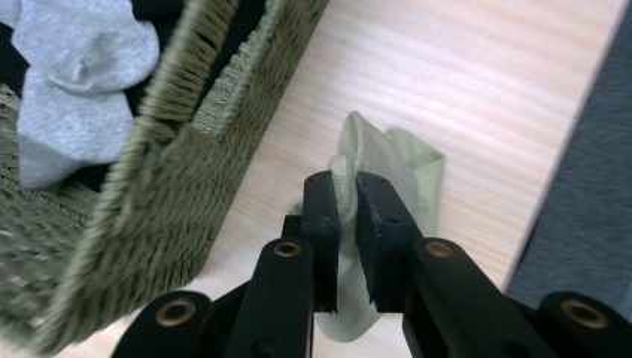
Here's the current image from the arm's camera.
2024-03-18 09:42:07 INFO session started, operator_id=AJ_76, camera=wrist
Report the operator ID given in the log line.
AJ_76
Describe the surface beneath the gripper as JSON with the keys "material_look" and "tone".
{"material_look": "wood grain", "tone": "light"}
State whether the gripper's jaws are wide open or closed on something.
closed on something
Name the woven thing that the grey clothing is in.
a basket
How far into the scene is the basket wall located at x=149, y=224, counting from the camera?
approx. 13.0 centimetres
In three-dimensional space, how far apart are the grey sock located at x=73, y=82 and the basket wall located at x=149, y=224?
approx. 13.6 centimetres
